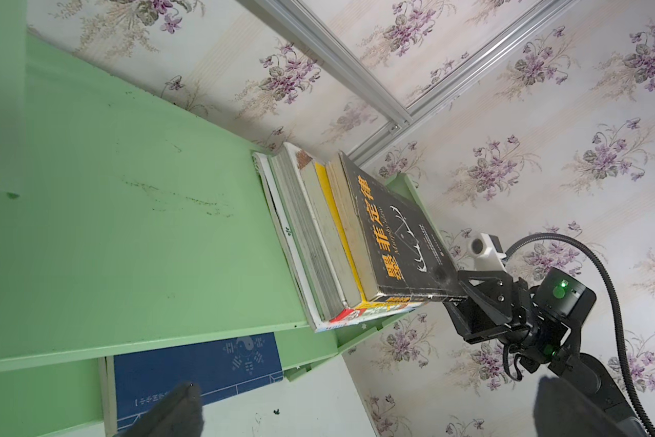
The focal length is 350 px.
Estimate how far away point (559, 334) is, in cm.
47.8
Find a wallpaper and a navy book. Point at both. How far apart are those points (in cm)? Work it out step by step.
Wallpaper: pixel (616, 140), depth ≈ 69.3 cm
Navy book: pixel (230, 366), depth ≈ 36.5 cm
Difference across the image ≈ 69.7 cm
Depth difference = 69.3 - 36.5 = 32.8 cm
Straight-line distance = √(difference across the image² + depth difference²) = √(69.7² + 32.8²) = 77.0 cm
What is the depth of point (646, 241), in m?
0.662
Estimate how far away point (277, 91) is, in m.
0.597
